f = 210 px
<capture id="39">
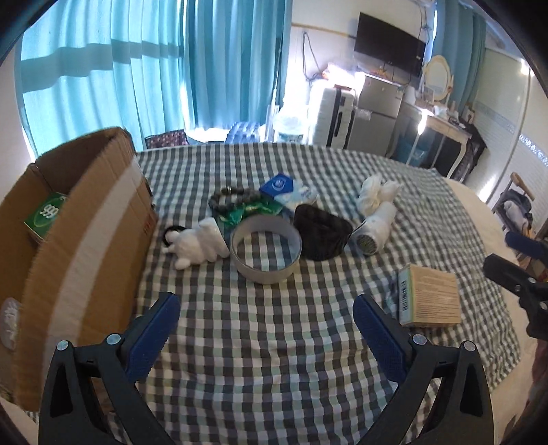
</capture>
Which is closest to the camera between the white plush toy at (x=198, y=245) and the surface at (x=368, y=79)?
the white plush toy at (x=198, y=245)

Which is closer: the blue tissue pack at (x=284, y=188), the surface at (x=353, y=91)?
Should be the blue tissue pack at (x=284, y=188).

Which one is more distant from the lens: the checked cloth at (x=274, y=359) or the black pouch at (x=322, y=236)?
The more distant is the black pouch.

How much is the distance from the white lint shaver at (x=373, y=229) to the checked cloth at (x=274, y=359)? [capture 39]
19.0 cm or so.

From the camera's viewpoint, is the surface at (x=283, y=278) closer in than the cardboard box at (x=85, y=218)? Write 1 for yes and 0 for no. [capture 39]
0

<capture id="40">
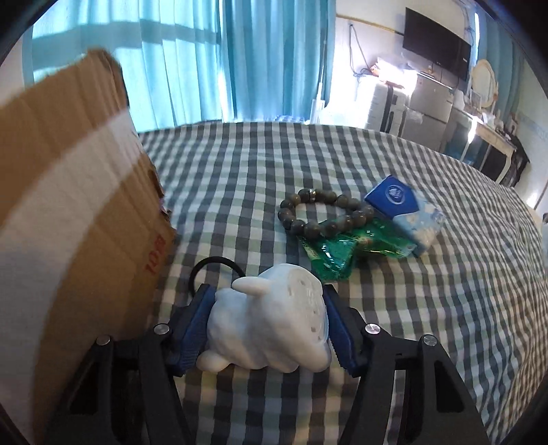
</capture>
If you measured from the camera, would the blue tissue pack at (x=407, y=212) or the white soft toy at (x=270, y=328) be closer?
The closer one is the white soft toy.

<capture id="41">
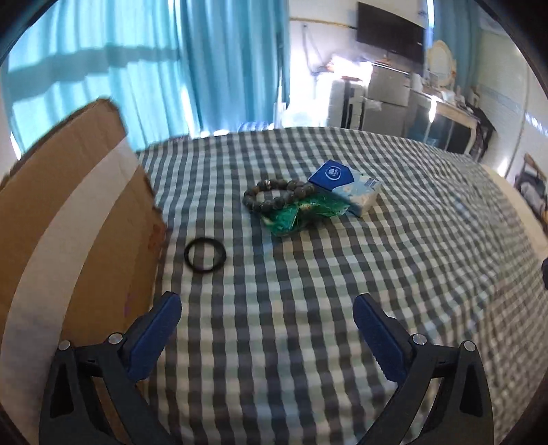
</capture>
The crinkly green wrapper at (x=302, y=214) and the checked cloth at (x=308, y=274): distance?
roughly 5.2 cm

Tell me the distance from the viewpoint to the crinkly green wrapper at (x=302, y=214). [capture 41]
Approximately 18.1 cm.

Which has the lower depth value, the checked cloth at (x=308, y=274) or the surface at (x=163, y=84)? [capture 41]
The checked cloth at (x=308, y=274) is closest.

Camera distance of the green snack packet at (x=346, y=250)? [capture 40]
Close to 11.8 cm.

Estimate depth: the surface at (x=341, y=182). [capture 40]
I'd say 18.2 cm.

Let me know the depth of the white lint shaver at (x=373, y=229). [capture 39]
It's roughly 24.2 cm from the lens.

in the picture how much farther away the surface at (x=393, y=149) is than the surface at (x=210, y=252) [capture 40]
By about 7.8 cm.

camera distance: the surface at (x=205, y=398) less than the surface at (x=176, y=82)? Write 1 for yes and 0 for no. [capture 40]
1

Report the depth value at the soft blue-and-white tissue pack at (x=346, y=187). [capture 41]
Around 20.0 cm.

